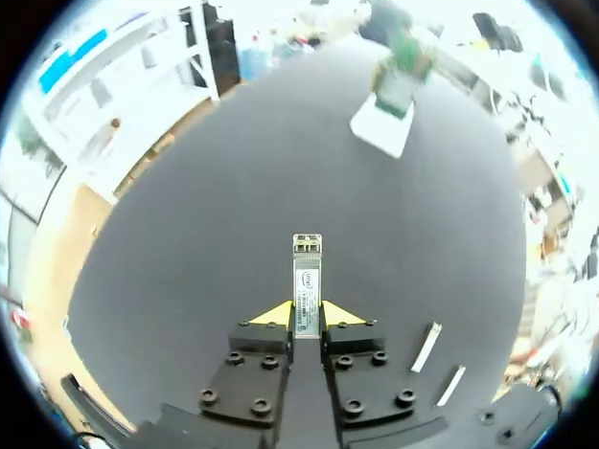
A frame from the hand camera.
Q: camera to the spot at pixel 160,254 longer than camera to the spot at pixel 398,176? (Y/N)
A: N.
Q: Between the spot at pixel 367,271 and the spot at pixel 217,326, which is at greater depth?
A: spot at pixel 367,271
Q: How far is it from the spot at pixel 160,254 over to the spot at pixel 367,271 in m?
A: 0.225
